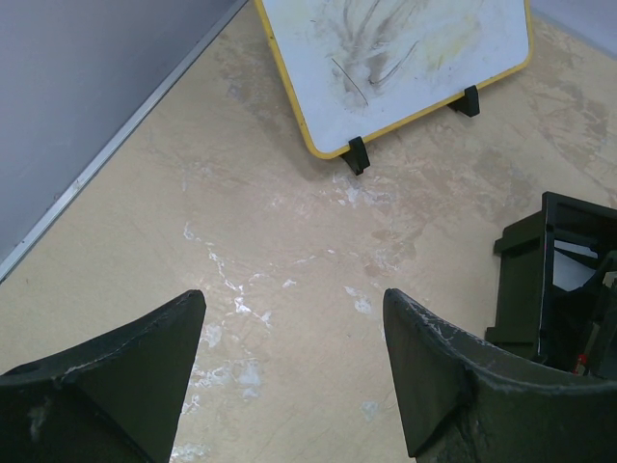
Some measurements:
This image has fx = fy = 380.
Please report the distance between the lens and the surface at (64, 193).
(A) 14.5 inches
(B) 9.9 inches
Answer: A
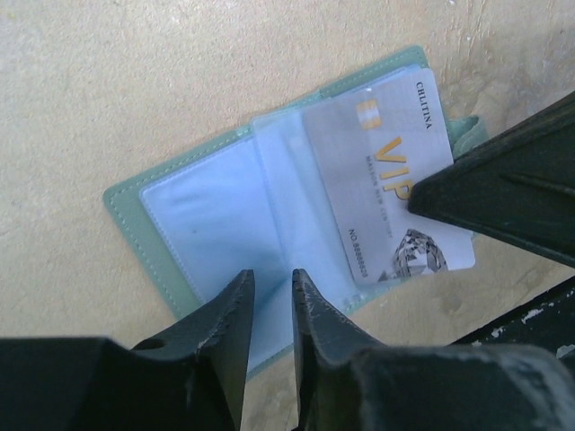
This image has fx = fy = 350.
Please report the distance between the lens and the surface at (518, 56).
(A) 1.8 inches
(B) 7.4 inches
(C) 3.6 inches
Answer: B
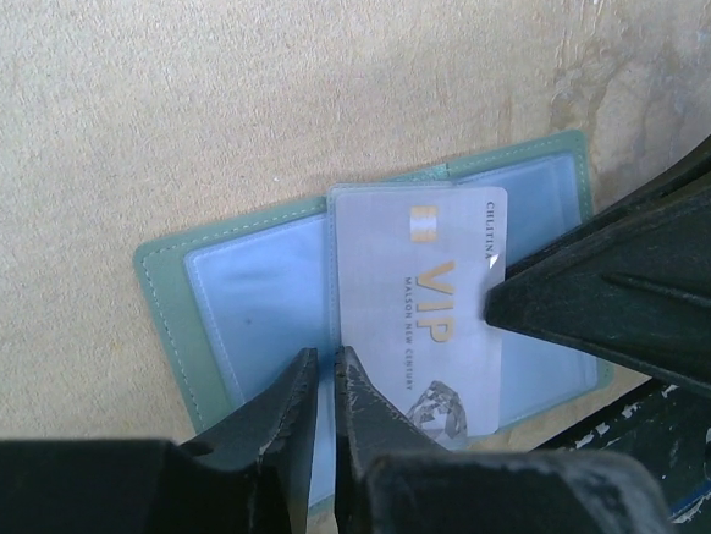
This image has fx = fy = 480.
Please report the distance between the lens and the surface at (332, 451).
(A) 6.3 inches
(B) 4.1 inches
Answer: A
